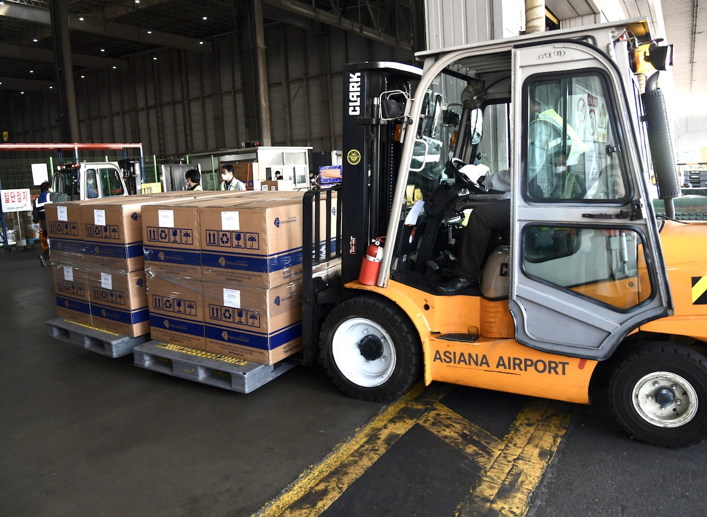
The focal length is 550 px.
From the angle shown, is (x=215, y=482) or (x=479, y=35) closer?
(x=215, y=482)

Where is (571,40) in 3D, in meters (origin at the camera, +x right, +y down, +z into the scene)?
(1.16, -1.17, 2.92)

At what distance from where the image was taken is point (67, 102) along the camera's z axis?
785 inches

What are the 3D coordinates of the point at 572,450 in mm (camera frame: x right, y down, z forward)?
(1269, 1109, 3152)

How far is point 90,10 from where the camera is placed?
23781 millimetres

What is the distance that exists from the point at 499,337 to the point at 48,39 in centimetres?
3057

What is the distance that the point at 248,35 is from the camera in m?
19.2

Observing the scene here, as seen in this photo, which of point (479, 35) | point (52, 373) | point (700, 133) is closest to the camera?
point (52, 373)

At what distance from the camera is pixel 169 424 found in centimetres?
370

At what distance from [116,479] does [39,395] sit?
175 cm

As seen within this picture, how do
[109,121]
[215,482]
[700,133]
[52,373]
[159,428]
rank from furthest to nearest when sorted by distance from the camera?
[700,133]
[109,121]
[52,373]
[159,428]
[215,482]

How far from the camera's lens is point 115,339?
15.2 feet

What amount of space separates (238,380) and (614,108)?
9.53 feet

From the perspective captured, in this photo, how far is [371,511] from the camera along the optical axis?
2646mm

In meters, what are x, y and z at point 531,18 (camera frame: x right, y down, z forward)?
(1.55, -2.09, 4.75)

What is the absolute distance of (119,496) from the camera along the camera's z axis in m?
2.87

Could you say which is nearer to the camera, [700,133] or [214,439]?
[214,439]

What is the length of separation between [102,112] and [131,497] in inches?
1470

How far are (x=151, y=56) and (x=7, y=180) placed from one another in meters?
19.1

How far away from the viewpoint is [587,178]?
3.02 m

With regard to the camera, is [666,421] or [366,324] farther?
[366,324]

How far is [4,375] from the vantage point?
4.85 meters

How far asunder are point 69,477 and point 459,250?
2675 mm
